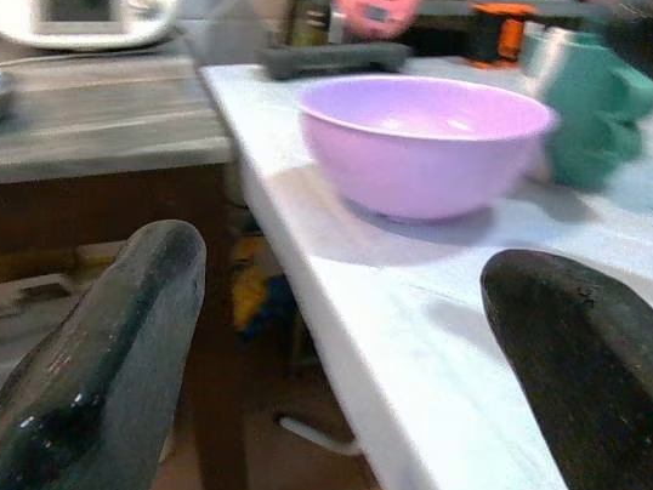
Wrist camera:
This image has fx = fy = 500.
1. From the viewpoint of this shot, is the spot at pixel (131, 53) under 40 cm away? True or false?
False.
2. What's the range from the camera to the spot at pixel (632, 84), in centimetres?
28.2 cm, roughly.
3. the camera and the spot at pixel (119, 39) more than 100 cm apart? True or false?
False.
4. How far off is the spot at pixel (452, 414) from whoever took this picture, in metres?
Around 0.178 m.
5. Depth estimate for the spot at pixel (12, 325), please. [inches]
Roughly 34.6 in from the viewpoint.
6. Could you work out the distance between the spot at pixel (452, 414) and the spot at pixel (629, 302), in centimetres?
Estimated: 11.7 cm.
